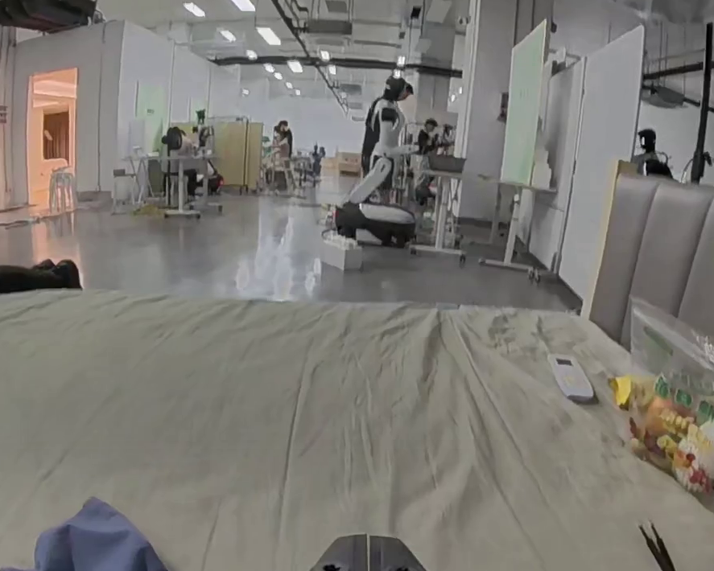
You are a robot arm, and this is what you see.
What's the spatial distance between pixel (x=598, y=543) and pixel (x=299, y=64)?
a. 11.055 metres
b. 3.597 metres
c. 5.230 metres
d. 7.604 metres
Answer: d. 7.604 metres
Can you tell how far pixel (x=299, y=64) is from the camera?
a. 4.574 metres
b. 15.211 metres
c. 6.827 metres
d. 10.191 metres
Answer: c. 6.827 metres
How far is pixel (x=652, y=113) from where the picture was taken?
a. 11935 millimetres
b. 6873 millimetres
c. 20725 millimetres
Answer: b. 6873 millimetres
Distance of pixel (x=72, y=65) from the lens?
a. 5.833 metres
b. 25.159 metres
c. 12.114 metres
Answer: a. 5.833 metres
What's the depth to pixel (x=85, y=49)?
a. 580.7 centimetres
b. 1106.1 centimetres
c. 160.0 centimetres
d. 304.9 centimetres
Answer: a. 580.7 centimetres
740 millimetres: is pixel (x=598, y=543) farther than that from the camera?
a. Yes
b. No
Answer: b. No
